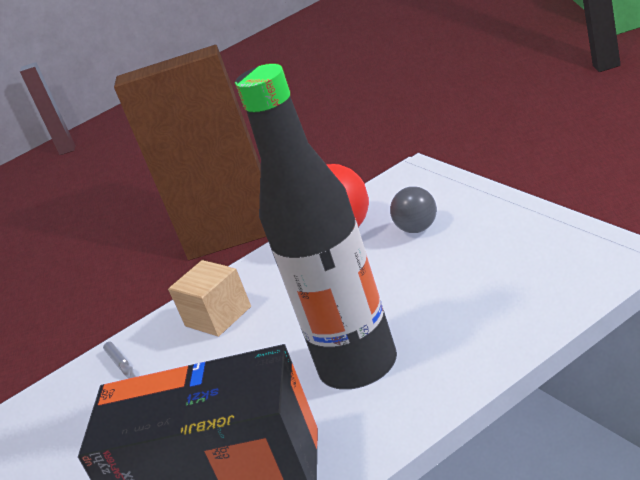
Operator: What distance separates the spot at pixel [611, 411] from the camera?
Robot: ~86.6 cm.
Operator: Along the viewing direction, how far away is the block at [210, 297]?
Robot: ~76.9 cm.
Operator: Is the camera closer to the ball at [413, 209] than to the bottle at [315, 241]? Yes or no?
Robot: No.
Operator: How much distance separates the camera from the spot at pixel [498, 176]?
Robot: ~276.3 cm.
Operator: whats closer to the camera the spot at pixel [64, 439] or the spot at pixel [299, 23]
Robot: The spot at pixel [64, 439].
